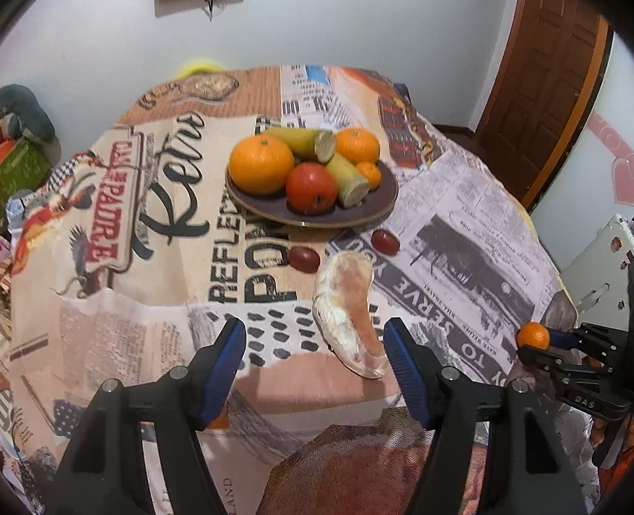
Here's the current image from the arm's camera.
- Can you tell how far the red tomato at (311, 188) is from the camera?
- Around 21.8cm
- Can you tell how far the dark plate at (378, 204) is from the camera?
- Around 25.4cm
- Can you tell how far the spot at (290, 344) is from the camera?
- Around 17.3cm
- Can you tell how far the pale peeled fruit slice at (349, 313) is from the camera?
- Around 17.6cm
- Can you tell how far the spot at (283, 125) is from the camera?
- Around 37.5cm
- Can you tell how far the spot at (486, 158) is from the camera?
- Around 161.6cm
